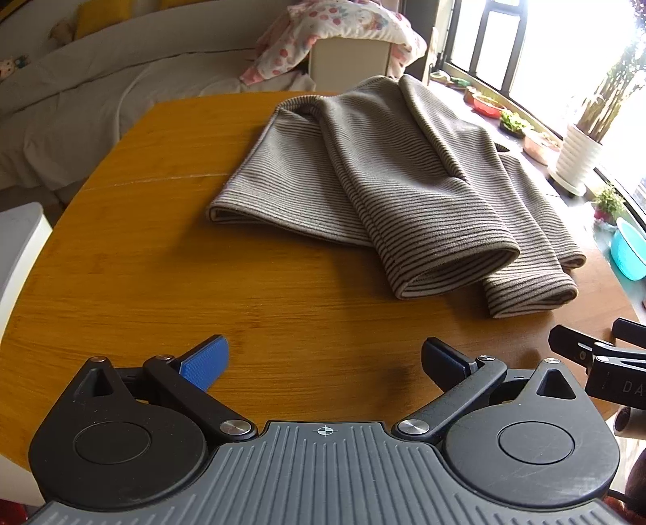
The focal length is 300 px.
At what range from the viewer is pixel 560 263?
210 mm

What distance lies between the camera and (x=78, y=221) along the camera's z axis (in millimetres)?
212

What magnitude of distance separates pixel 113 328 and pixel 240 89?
81.4cm

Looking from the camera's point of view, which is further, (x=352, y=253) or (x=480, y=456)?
(x=352, y=253)

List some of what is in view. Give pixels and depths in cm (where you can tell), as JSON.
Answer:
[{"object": "turquoise basin", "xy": [630, 250]}, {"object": "wooden table", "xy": [162, 259], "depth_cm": 19.2}]

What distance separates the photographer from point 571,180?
4.491 feet

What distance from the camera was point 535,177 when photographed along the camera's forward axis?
33.5cm

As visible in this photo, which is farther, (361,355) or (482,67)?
(482,67)

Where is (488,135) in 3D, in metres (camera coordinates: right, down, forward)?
(0.203, -0.163, 0.310)

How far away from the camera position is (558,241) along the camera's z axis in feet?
0.73

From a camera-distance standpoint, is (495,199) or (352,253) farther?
(495,199)

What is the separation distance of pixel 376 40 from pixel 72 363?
930 mm

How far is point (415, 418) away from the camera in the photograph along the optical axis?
67 millimetres

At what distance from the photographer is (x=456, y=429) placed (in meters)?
0.06

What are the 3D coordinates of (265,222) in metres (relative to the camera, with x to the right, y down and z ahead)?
(-0.040, -0.030, 0.200)

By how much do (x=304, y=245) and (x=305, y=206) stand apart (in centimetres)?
3.3

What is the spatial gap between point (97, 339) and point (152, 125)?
0.33 metres

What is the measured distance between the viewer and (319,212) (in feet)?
0.72
